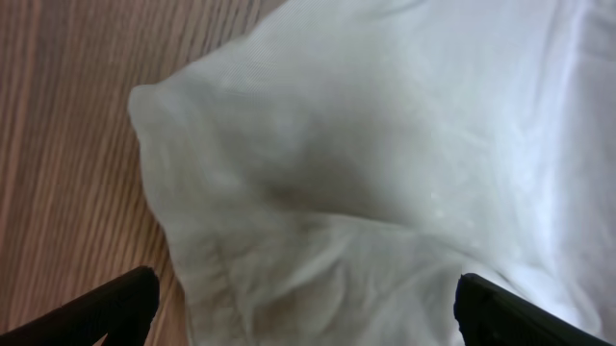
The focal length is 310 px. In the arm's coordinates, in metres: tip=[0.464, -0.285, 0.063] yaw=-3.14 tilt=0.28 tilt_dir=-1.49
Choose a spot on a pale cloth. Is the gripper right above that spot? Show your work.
Pale cloth: at (379, 145)
Spot straight below the gripper: (310, 215)
Gap right in the image ≈ 0.033 m
Gap up in the image ≈ 0.037 m
Image right, in the arm's axes = (cos(yaw), sin(yaw)) = (cos(-3.14), sin(-3.14)) = (-1.000, -0.002)
Image up, in the arm's axes = (-sin(yaw), cos(yaw)) = (0.002, -1.000)
Move = gap right × image right + gap up × image up = 0.033 × (-1.000, -0.002) + 0.037 × (0.002, -1.000) = (-0.033, -0.037) m
Target = tip + move = (0.464, -0.285) + (-0.033, -0.037) = (0.431, -0.322) m
Length of the move = √((-0.033)² + (-0.037)²) = 0.050 m
Lined up (within 0.02 m)? 0.050 ≥ 0.02, so no
